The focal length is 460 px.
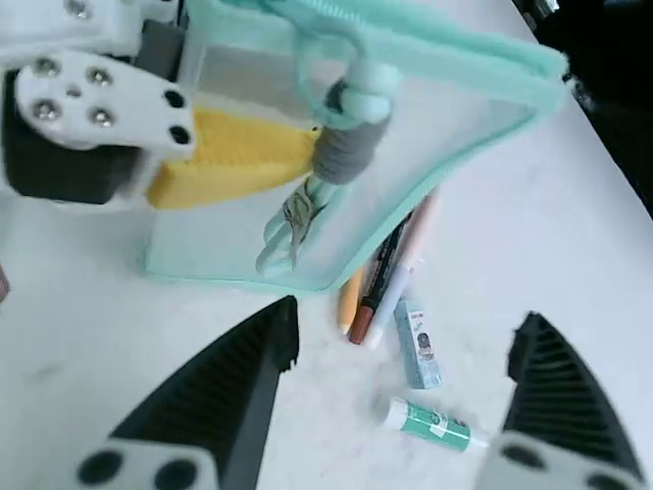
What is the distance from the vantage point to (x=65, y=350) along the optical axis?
0.256 metres

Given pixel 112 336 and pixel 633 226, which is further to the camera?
pixel 633 226

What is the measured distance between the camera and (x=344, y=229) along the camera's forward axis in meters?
0.237

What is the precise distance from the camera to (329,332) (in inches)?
12.07

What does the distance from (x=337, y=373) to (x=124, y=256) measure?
0.151m

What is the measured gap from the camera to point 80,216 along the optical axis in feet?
0.913

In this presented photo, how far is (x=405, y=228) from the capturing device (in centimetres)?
34.8

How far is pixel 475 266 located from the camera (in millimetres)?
361

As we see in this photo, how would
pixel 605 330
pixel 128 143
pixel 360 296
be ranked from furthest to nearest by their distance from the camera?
pixel 605 330 > pixel 360 296 > pixel 128 143

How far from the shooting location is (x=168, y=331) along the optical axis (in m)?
0.276

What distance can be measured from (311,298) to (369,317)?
0.042 meters

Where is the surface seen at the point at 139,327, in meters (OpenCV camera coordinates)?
(-0.116, 0.048, 0.271)

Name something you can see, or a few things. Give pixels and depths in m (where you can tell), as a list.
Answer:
- green-and-white glue stick (428, 425): 0.291 m
- pouch (428, 123)
- small eraser box (417, 332): 0.321 m

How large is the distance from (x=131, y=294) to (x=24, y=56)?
0.210 m

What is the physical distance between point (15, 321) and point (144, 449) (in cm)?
22.8

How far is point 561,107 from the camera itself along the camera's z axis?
44.6cm

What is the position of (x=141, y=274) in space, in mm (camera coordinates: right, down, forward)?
(-119, 17, 280)

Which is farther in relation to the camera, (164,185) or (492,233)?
(492,233)
